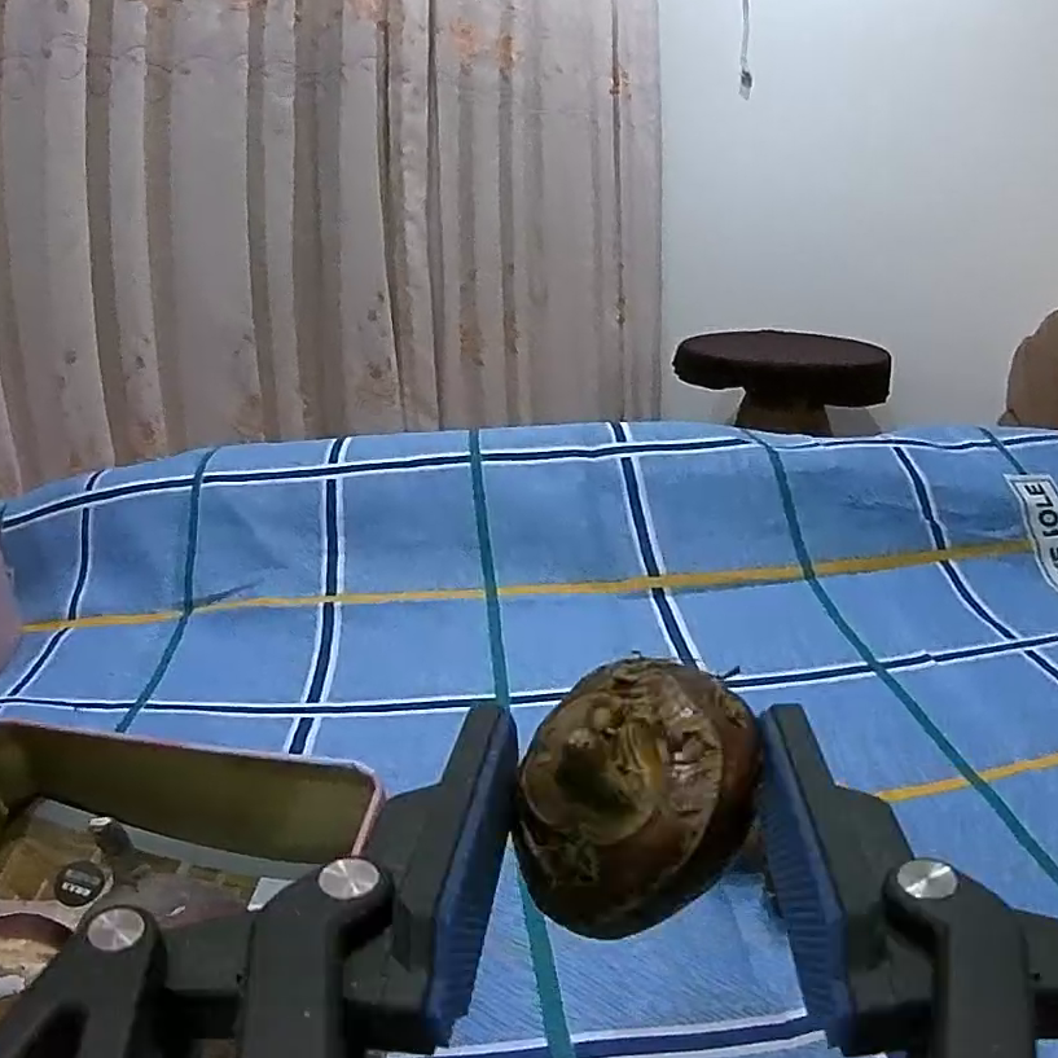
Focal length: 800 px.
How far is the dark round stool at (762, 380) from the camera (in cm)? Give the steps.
True size ≈ 59.0 cm
Edge pixels: (675, 373), (888, 391)
Apparent size = √((888 - 675)² + (391 - 373)²) = 214 px
Distance = focal length × true size / apparent size = 800 × 59.0 / 214 = 220.6 cm
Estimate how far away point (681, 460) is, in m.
0.42
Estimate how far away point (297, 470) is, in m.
0.40
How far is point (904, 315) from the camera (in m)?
2.44
